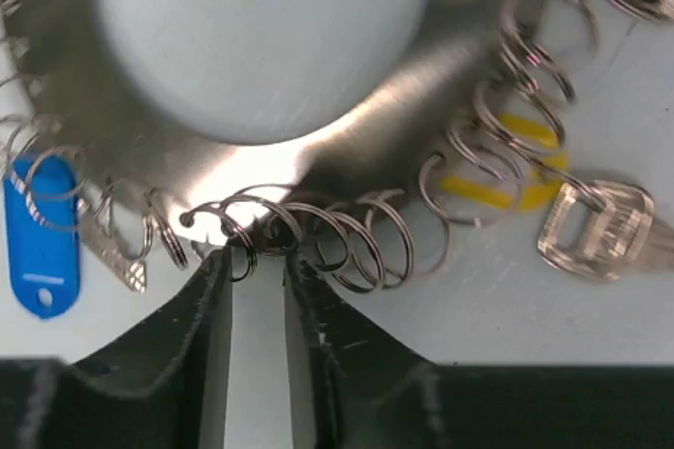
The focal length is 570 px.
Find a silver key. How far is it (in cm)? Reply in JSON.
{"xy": [625, 239], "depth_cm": 14.1}
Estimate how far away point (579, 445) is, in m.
0.031
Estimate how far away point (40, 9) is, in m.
0.164
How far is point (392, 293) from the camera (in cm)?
15.1
